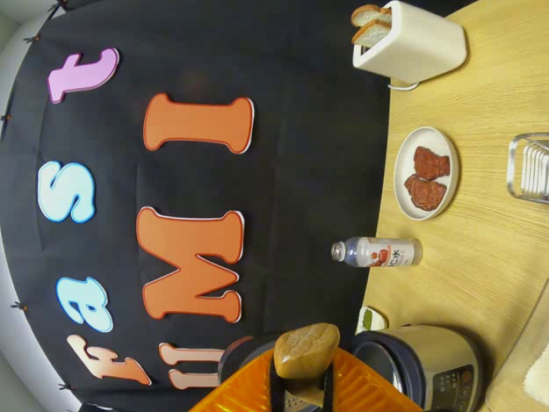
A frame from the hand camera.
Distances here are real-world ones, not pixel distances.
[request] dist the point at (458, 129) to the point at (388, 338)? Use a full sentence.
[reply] In the real scene, the point at (458, 129) and the point at (388, 338) are separated by 17.0 inches, point to point.
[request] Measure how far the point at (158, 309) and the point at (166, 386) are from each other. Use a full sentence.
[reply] A straight line from the point at (158, 309) to the point at (166, 386) would be 17.3 inches long.
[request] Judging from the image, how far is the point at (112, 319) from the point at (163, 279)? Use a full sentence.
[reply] The 3D distance between the point at (112, 319) and the point at (163, 279) comes to 11.4 inches.
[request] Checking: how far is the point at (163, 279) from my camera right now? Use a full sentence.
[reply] Measured from the camera, the point at (163, 279) is 29.2 inches away.
